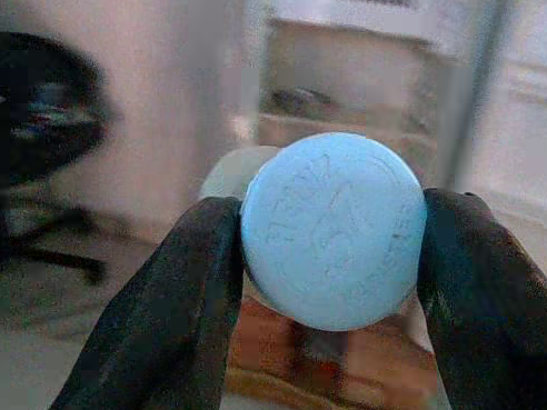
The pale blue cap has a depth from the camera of 9 cm.
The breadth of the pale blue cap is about 4 cm.
